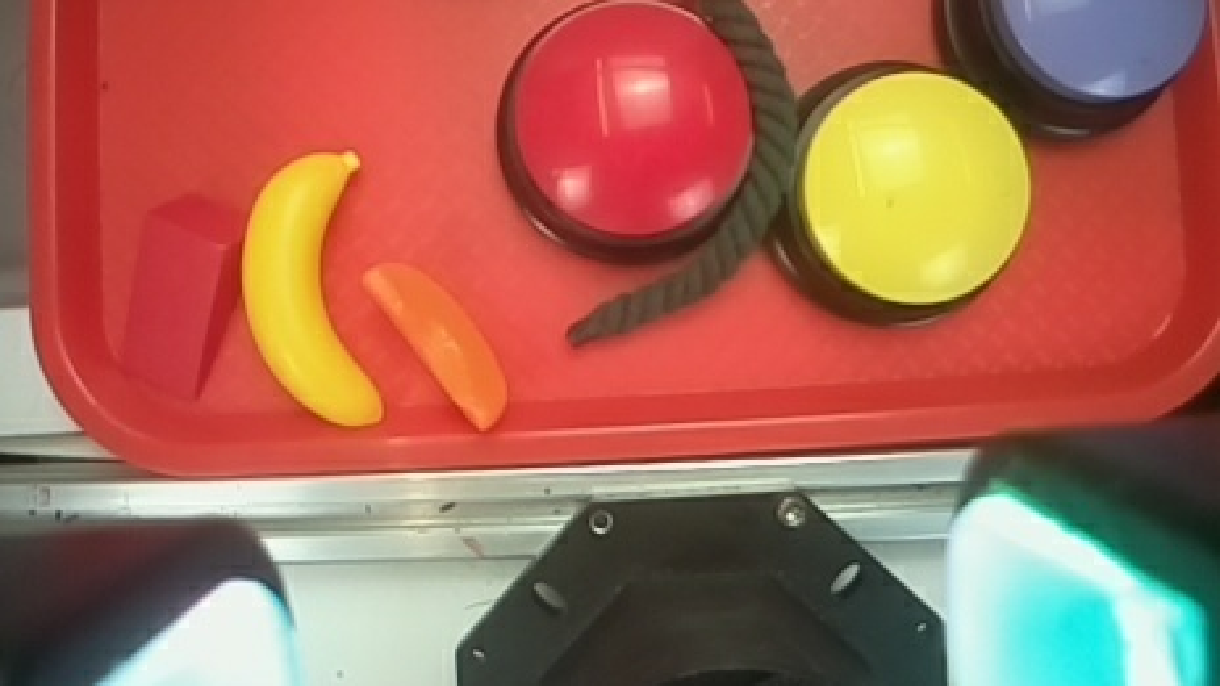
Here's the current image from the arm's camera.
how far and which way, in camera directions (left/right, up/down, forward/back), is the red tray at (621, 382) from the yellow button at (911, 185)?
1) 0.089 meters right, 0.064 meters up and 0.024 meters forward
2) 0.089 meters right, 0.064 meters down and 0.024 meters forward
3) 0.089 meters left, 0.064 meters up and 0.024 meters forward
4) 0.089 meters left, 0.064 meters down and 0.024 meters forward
4
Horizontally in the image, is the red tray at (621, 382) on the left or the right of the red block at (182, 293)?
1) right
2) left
1
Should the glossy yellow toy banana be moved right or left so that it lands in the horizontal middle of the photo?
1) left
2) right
2
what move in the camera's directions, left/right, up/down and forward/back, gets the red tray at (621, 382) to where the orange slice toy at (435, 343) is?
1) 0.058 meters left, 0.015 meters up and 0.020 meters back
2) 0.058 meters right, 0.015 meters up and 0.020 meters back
1
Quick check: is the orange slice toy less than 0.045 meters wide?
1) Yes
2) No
1
